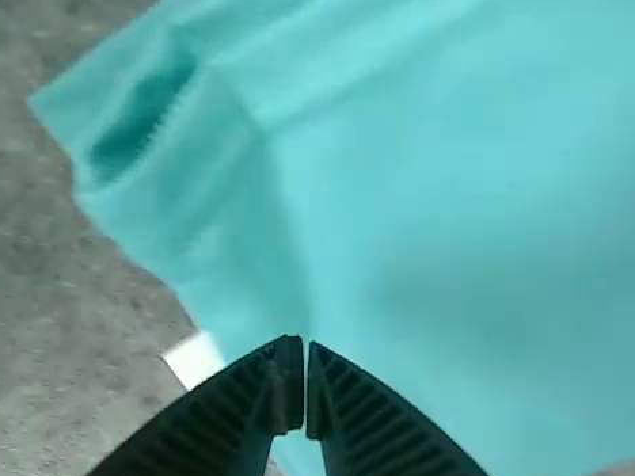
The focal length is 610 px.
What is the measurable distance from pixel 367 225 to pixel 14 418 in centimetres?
13.6

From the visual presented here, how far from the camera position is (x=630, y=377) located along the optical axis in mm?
177

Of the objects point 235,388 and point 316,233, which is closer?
point 235,388

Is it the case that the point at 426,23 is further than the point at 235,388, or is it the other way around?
the point at 426,23

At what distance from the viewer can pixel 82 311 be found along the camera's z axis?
0.599 feet

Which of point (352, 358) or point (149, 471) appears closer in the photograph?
point (149, 471)

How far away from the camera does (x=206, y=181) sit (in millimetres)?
160

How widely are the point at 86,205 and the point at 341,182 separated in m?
0.068

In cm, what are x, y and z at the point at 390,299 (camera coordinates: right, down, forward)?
(2.1, 1.7, 17.2)

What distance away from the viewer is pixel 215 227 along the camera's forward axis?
0.166 meters

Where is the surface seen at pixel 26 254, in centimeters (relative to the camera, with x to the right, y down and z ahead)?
(-8.1, 0.5, 17.5)

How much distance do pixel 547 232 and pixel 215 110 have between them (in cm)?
9.1

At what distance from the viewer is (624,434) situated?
0.187 metres

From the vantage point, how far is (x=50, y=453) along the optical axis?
0.696 feet

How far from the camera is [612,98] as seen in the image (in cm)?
14.2

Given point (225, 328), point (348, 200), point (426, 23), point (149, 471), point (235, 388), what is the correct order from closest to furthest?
point (149, 471) → point (235, 388) → point (426, 23) → point (348, 200) → point (225, 328)

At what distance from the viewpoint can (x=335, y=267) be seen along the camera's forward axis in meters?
0.169

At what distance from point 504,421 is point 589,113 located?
0.323 feet

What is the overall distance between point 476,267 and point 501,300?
13mm

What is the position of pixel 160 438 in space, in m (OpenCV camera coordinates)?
(-0.025, 0.032, 0.097)

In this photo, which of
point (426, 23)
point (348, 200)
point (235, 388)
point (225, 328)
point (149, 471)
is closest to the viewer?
point (149, 471)

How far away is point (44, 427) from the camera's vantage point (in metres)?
0.206

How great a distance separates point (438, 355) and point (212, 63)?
0.103 m
